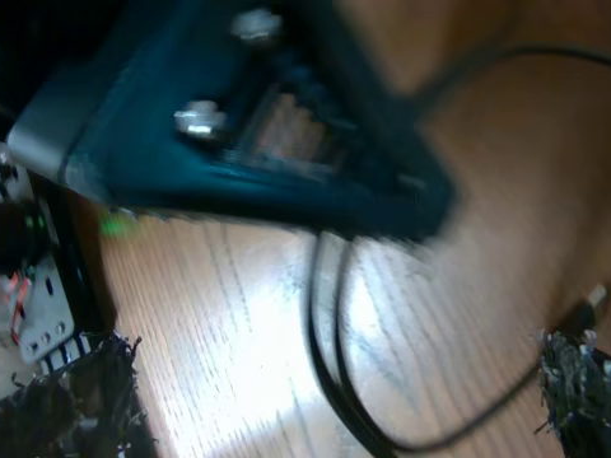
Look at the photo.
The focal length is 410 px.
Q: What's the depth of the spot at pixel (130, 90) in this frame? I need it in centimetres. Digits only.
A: 7.1
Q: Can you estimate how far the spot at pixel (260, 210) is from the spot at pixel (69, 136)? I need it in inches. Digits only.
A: 1.4
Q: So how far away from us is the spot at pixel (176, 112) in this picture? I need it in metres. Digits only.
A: 0.075
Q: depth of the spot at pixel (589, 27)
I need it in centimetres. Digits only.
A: 20.2
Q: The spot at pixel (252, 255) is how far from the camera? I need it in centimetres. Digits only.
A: 28.5
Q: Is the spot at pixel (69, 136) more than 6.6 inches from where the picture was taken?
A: no
